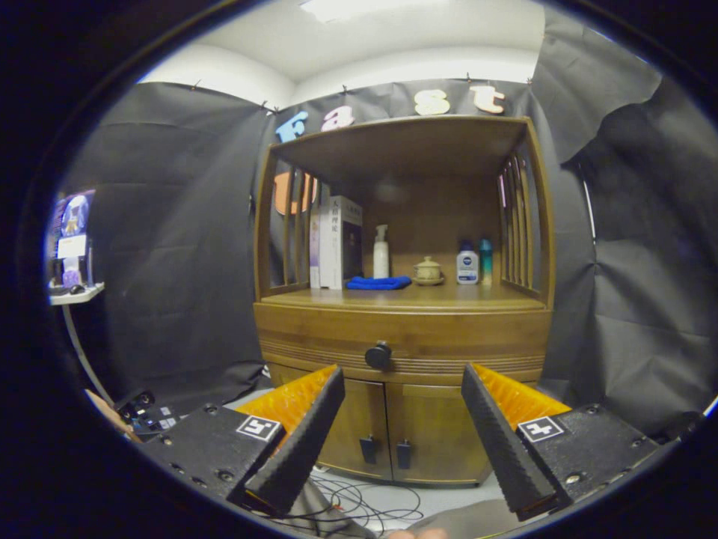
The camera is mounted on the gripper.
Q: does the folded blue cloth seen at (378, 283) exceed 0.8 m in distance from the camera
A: no
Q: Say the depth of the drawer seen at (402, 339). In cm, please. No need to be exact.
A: roughly 36 cm
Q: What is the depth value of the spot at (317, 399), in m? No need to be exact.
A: roughly 0.10 m
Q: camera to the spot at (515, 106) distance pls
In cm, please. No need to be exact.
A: roughly 74 cm
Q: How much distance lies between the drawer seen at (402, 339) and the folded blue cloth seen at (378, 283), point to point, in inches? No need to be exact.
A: roughly 10 in
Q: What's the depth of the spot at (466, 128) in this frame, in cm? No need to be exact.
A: roughly 35 cm
